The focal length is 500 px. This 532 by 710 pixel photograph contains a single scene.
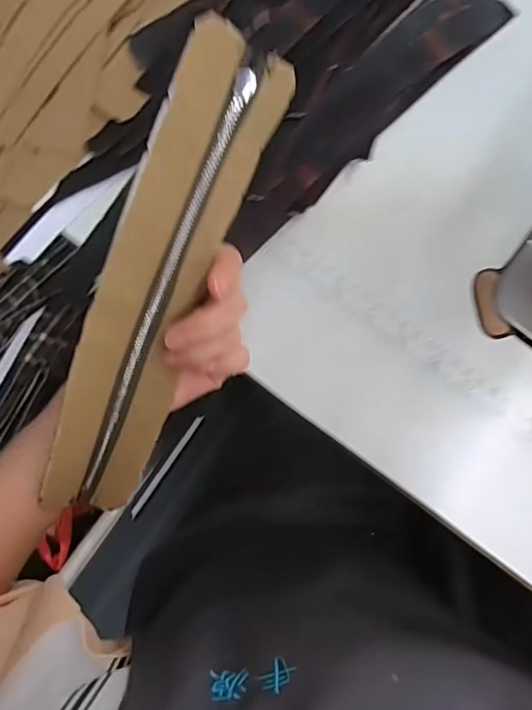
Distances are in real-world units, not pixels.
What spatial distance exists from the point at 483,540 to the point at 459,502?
2.6cm

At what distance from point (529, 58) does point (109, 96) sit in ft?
0.918

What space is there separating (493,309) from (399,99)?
0.145 metres

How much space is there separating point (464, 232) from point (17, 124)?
11.51 inches

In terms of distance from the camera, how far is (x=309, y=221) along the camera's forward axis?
0.329 meters

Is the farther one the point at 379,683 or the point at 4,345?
the point at 4,345

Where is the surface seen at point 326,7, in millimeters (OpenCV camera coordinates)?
(38, -210, 327)

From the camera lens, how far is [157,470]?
3.340 ft

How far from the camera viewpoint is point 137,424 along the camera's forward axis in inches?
11.35

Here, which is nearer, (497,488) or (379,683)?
(379,683)

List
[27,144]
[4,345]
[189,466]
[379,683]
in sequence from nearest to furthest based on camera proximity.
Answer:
[379,683], [27,144], [4,345], [189,466]

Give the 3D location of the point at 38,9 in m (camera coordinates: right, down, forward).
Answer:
(-0.137, -0.207, 0.333)

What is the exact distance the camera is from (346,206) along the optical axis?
0.329m

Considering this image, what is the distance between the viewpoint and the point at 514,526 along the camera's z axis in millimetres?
293

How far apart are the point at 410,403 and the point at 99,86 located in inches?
11.25

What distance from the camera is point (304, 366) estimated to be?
32.1cm

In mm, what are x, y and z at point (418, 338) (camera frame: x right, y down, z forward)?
(98, -9, 316)

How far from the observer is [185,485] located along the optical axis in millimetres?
1047

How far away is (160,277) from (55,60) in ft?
0.600

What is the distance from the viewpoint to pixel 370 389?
1.029 ft

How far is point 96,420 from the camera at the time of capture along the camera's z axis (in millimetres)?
276

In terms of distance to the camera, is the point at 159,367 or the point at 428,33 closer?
the point at 159,367

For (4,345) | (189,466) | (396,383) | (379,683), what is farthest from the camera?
(189,466)
